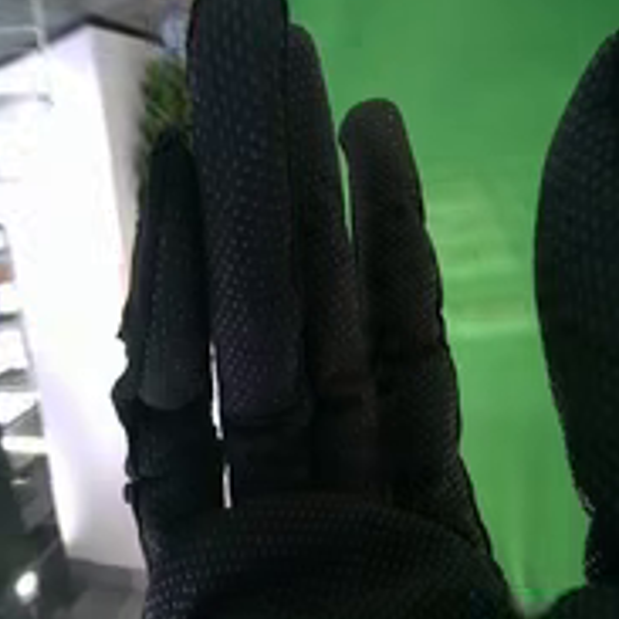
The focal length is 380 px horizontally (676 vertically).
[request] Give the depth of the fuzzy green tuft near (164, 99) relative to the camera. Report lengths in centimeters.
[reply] 289.9 centimeters
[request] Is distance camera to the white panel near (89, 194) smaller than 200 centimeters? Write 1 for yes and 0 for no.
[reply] 0
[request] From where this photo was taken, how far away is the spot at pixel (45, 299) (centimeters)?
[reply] 291.6 centimeters
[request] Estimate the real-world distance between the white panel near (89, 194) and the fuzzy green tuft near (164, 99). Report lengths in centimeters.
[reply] 66.0 centimeters
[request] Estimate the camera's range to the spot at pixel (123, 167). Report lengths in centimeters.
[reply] 277.4 centimeters
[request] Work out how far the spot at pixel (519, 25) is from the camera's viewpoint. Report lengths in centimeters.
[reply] 102.3 centimeters
